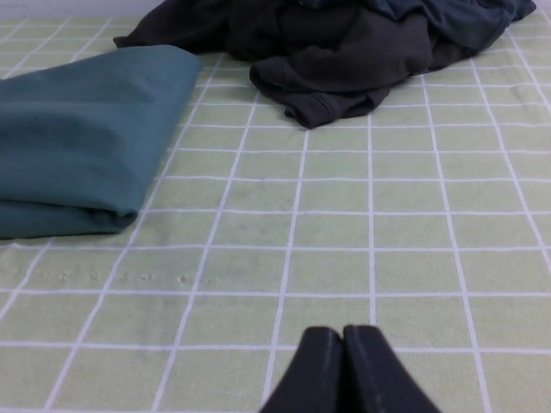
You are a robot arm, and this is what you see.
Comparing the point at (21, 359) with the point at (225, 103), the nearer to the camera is the point at (21, 359).
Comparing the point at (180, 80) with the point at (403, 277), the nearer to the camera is the point at (403, 277).
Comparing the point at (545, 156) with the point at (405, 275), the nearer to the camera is the point at (405, 275).
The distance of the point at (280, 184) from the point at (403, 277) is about 4.9 in.
